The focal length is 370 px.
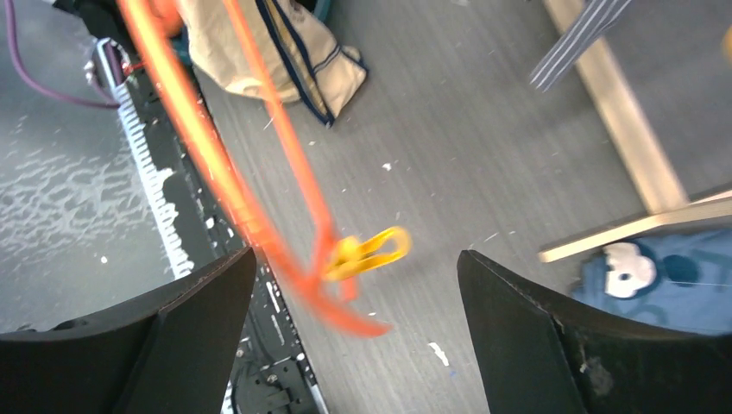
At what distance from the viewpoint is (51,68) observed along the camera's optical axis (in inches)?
23.09

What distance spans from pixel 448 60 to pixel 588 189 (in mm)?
234

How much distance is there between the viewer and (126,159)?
54.0cm

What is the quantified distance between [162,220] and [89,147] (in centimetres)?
17.3

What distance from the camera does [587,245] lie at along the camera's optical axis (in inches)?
15.96

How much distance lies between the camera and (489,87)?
469mm

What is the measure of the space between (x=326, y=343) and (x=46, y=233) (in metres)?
0.451

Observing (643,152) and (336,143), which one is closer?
(643,152)

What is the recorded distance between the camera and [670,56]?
0.438 meters

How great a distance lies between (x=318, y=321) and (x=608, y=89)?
0.436 metres

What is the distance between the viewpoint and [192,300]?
9.5 centimetres

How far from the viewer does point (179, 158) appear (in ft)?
1.727

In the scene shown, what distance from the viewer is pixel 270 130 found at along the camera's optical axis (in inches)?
20.17

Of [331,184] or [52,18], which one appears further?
[52,18]

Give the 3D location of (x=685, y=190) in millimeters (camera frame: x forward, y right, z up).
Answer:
(417, 366, 24)

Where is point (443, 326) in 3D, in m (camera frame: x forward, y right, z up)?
(0.442, 0.097, -0.136)

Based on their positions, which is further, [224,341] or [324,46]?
[324,46]

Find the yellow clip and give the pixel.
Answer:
[373, 249]
